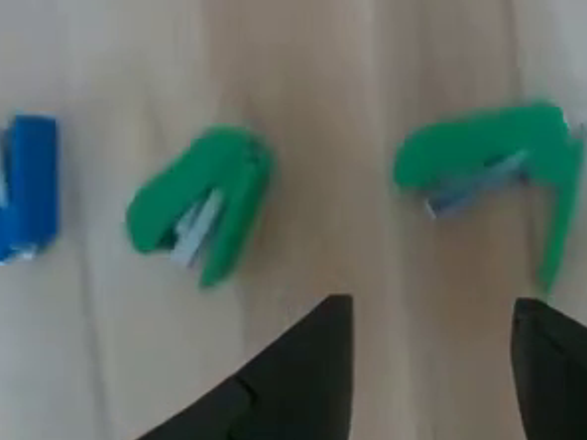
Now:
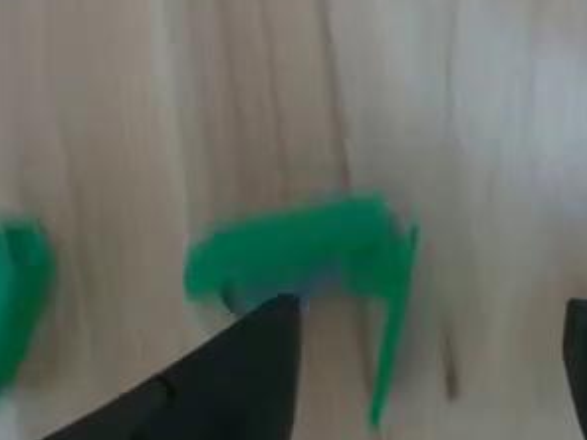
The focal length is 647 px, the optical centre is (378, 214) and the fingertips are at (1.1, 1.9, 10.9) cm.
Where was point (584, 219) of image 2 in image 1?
out of view
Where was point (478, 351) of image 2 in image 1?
out of view
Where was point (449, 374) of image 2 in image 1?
out of view
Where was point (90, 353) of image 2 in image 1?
[299, 237]
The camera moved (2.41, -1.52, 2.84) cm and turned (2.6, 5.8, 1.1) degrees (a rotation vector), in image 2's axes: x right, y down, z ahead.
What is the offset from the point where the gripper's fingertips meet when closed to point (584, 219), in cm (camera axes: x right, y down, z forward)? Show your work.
Same point in image 1: out of view, so can't triangulate
Estimated depth ≈ 12.5 cm
Right of the camera = (x - centre x) · depth / focal length = (584 - 378) · 12.5 / 647 = 4.0 cm
Down from the camera = (y - centre y) · depth / focal length = (219 - 214) · 12.5 / 647 = 0.1 cm
Offset = (right, down, depth) - fingertips = (4.0, 0.1, 12.5) - (1.1, 1.9, 10.9) = (2.9, -1.8, 1.6) cm
Between the fingers? no
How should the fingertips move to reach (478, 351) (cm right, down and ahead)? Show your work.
Same point in image 1: out of view, so can't triangulate
Estimated depth ≈ 12.8 cm
Right of the camera = (x - centre x) · depth / focal length = (478 - 378) · 12.8 / 647 = 2.0 cm
Down from the camera = (y - centre y) · depth / focal length = (351 - 214) · 12.8 / 647 = 2.7 cm
Offset = (right, down, depth) - fingertips = (2.0, 2.7, 12.8) - (1.1, 1.9, 10.9) = (0.9, 0.8, 1.9) cm
Between the fingers? maybe
